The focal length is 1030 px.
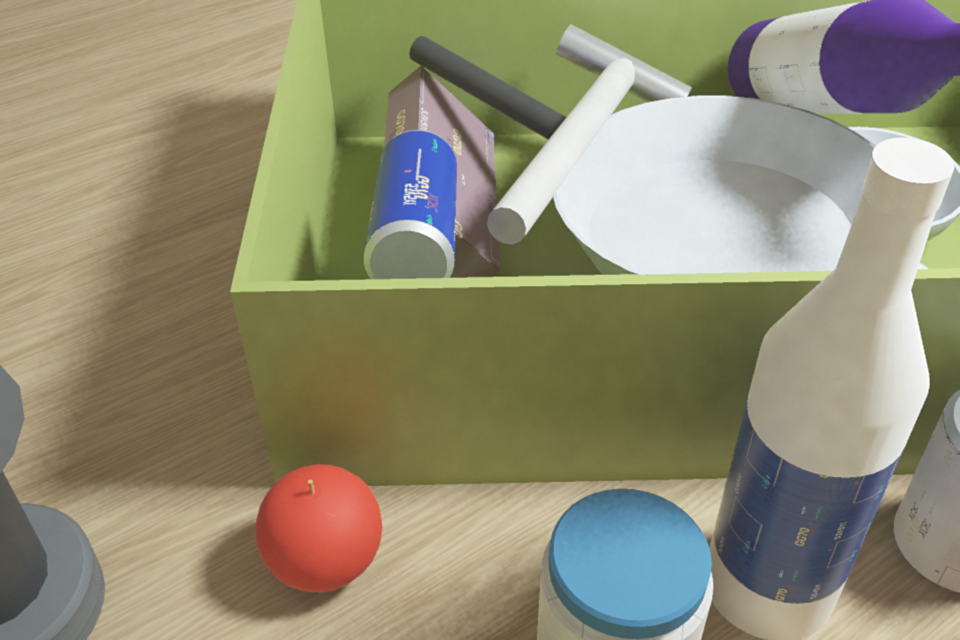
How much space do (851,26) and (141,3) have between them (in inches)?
31.03

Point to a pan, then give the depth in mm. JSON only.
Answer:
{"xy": [694, 179], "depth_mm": 790}

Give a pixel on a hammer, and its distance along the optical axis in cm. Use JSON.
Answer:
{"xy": [578, 127], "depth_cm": 71.4}

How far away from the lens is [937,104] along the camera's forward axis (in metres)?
0.932

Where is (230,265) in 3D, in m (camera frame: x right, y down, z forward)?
(-0.198, -0.043, 0.821)

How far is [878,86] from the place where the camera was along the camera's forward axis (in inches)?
26.30

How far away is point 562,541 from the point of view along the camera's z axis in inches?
19.32

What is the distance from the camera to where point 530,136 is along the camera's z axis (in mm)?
943

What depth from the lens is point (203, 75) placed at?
1.030 metres

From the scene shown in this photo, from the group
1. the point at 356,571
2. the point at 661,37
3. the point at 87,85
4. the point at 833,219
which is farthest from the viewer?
the point at 87,85

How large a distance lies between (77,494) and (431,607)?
0.243 m

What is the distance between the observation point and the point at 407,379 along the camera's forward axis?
1.951 feet

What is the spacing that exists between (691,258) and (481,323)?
216mm

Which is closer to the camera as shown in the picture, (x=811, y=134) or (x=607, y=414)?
(x=607, y=414)

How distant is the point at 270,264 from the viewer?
617 mm

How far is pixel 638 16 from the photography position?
2.843 ft

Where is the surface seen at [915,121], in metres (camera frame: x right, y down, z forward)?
(0.398, -0.181, 0.944)

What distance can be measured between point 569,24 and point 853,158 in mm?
265

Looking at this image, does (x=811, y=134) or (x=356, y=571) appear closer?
(x=356, y=571)
